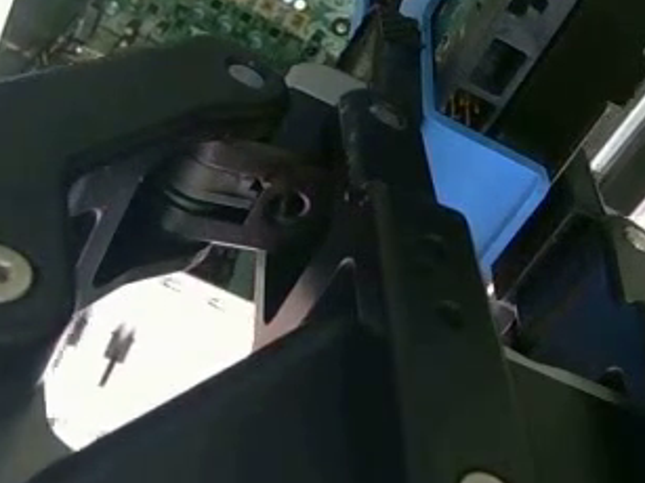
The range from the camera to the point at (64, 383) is 69 cm.
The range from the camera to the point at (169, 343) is 66 cm.
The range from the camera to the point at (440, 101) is 13 cm.
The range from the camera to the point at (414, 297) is 8 cm.
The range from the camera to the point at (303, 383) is 8 cm.
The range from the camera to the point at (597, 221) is 12 cm.
